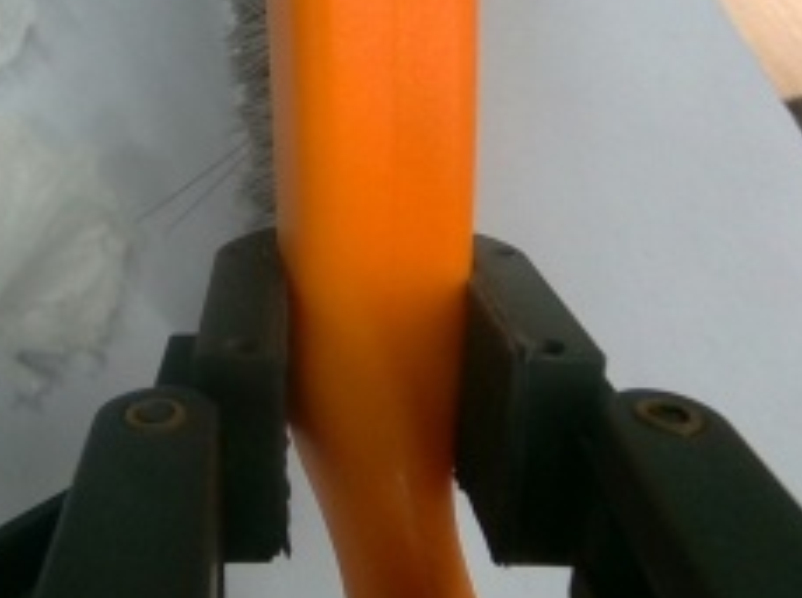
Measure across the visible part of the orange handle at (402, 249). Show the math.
True size ≈ 2.2 cm
Edge pixels: (287, 252), (472, 248)
Size in pixels = sqrt((472 - 287)^2 + (252 - 248)^2) = 185 px
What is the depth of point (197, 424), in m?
0.070
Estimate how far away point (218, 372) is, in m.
0.075
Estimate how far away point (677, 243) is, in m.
0.199
